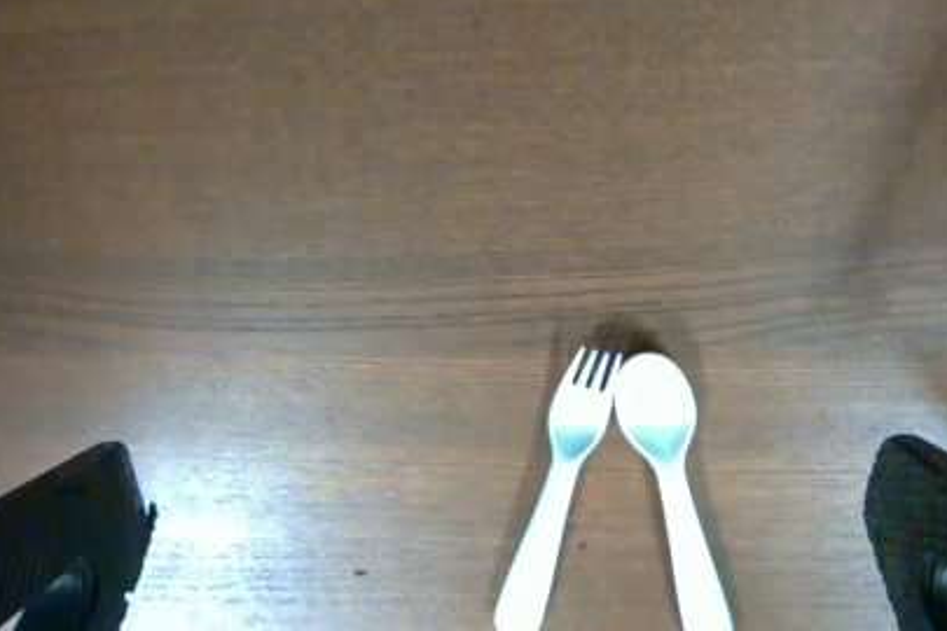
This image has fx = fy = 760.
(1) Is the fork at pixel x=555, y=475 left or right of the robot hand? Tell me briefly.
Solution: My answer: right.
(2) Measured only along the gripper's pointing direction, how far away from the fingertips is the fork at pixel x=555, y=475? Answer in centimeters. Tell me briefly.
Solution: Roughly 18.0 centimetres ahead of the tips.
